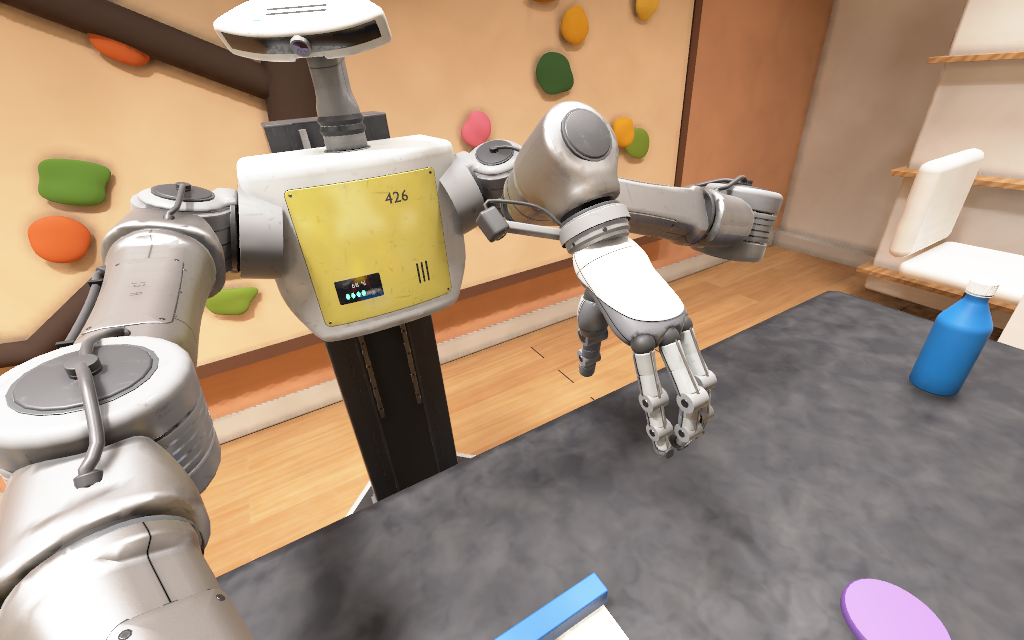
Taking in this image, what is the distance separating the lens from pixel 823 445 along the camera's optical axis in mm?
658

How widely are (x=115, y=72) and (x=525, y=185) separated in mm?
1519

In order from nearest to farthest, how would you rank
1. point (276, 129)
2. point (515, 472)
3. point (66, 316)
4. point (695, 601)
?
point (695, 601)
point (515, 472)
point (276, 129)
point (66, 316)

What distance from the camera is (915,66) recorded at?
2479mm

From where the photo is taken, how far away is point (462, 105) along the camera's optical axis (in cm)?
174.2

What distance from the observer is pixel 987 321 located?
665mm

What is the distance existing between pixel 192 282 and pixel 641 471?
23.89 inches

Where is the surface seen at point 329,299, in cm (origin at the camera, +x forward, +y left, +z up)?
(66.7, 28.1, 3.2)

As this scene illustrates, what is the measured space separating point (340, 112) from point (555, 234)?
0.419 m

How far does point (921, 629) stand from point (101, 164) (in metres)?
1.999

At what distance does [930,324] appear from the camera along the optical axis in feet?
3.024

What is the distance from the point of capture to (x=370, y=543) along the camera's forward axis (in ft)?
1.866

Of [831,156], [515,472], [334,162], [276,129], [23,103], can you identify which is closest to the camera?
[334,162]

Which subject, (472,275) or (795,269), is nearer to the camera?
(472,275)

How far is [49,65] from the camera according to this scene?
3.821 ft

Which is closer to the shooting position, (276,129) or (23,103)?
(276,129)

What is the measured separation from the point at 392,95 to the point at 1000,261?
8.293ft

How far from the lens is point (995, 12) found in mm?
1854

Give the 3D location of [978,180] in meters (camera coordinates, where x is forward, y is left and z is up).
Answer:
(1.976, -2.127, 0.636)

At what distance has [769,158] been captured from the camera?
9.882 feet

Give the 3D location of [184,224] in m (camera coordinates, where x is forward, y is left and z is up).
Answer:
(0.486, 0.367, 0.107)

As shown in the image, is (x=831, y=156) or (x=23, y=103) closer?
(x=23, y=103)

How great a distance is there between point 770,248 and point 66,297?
3.990m
